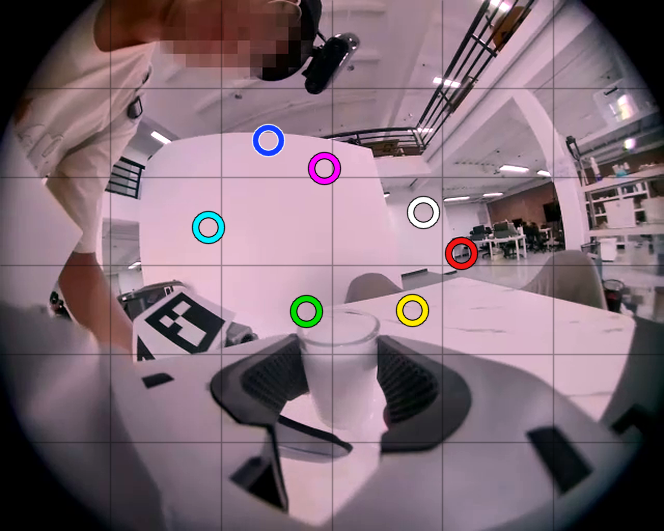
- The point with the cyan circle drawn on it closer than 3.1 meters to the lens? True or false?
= true
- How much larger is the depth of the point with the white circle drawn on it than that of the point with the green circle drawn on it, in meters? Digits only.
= 2.77
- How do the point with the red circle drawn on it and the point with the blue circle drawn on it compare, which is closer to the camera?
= point with the blue circle drawn on it
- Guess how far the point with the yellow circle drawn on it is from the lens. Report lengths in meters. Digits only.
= 0.46
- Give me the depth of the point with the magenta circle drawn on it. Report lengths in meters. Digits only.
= 1.43
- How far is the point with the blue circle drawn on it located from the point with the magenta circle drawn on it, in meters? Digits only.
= 0.81
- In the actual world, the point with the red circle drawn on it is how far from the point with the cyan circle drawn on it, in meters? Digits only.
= 7.31
